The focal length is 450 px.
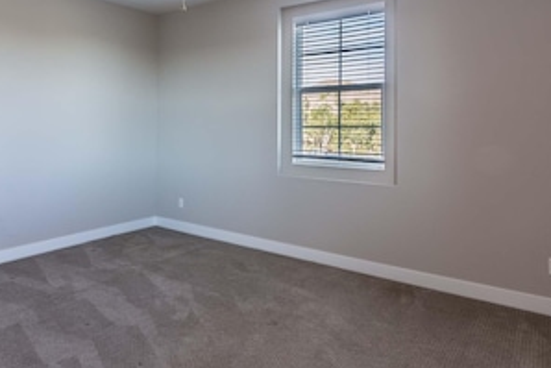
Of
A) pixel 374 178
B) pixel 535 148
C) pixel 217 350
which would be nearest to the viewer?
pixel 217 350

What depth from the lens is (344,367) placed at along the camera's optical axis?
269cm

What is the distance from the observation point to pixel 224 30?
482 centimetres

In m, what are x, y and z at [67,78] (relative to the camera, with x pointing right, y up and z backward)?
(-2.22, 1.12, -4.34)

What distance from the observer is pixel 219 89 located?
194 inches

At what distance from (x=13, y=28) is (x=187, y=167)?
243 centimetres

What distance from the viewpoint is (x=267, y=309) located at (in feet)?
11.0

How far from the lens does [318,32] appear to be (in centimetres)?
441

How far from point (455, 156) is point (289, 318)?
1.81 m

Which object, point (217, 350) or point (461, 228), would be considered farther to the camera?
point (461, 228)

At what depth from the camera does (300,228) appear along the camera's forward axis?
15.1 ft

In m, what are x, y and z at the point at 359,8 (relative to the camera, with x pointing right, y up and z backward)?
(0.72, 1.62, -4.10)

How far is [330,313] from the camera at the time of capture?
11.1ft

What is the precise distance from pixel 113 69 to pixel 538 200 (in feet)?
13.6

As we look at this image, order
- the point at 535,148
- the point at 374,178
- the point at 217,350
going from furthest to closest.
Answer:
1. the point at 374,178
2. the point at 535,148
3. the point at 217,350

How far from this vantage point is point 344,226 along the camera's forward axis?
172 inches

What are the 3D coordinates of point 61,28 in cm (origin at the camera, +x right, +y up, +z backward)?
(-225, 163, -421)

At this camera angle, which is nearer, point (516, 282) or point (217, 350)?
point (217, 350)

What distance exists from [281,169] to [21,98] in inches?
106

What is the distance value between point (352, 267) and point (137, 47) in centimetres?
343

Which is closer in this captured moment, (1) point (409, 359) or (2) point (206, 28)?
(1) point (409, 359)

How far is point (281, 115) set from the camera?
4.61 meters

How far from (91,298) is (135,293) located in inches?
13.3
